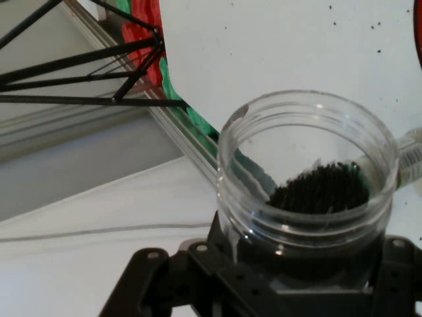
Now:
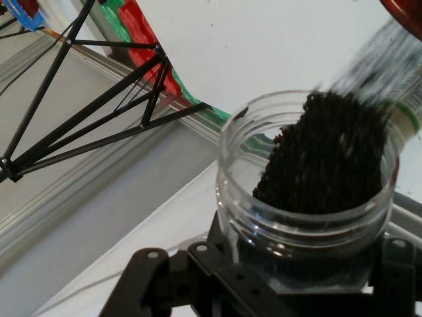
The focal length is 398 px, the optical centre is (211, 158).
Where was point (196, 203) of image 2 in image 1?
[138, 194]
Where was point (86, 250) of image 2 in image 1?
[6, 203]
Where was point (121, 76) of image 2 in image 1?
[103, 46]
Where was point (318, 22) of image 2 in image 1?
[332, 60]
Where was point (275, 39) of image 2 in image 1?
[282, 62]
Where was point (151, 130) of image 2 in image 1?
[119, 108]
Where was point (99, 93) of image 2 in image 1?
[75, 54]
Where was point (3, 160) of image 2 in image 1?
out of view
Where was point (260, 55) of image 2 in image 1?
[261, 73]
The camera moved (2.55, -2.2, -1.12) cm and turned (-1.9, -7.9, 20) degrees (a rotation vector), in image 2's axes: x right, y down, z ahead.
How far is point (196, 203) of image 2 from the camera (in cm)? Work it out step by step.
Match in image 1: (138, 194)
Lens distortion: small
Corrected for the turn = (138, 194) rotated by (1.9, 7.9, -20) degrees = (207, 194)
Disparity in x = 207 − 196 = 11 px
Pixels from centre = 207 − 211 = -4 px
Depth = (focal length × move right − pixels from centre × move ahead) ÷ disparity = (398 × 2.55 − (-4) × (-1.12)) ÷ 11 = (1014.9 − 4.48) ÷ 11 = 1010.42 ÷ 11 = 91.9 cm
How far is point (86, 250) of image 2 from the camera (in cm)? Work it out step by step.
Match in image 1: (6, 203)
Lens distortion: small
Corrected for the turn = (6, 203) rotated by (1.9, 7.9, -20) degrees = (94, 242)
Disparity in x = 94 − 86 = 8 px, too small to triangulate
Estimated depth ≈ 92.4 cm
